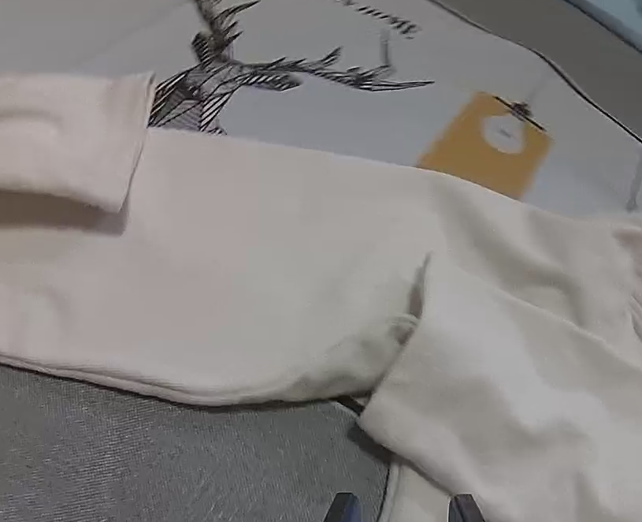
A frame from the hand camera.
Pixel [125, 208] sits eleven inches from the camera.
Pixel [399, 410] is at a depth of nine inches.
The photo places the white long-sleeved shirt near [580, 390] at a depth of ten inches.
